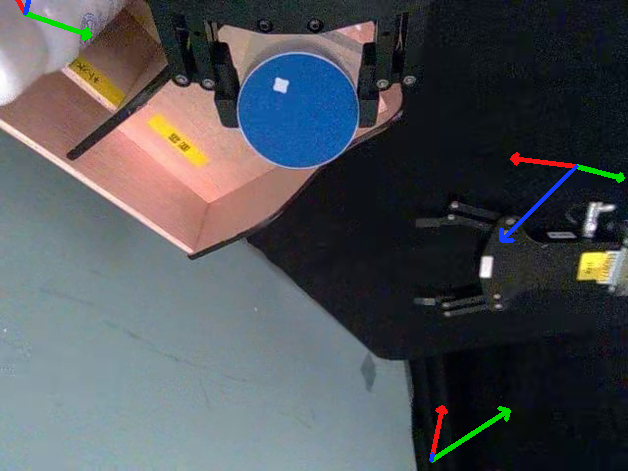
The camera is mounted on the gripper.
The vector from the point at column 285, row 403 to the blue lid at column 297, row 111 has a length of forty-two centimetres.
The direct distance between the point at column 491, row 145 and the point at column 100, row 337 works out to thirty-nine centimetres.
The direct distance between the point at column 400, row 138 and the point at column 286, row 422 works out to thirty-six centimetres.
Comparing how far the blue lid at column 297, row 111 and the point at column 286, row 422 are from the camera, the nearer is the blue lid at column 297, row 111.
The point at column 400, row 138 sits thirty-eight centimetres from the camera.
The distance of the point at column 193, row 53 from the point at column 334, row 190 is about thirty-one centimetres.
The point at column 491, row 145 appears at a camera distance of thirty-seven centimetres.
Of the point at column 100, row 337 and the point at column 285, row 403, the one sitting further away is the point at column 285, row 403.
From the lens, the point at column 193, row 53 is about thirteen centimetres away.
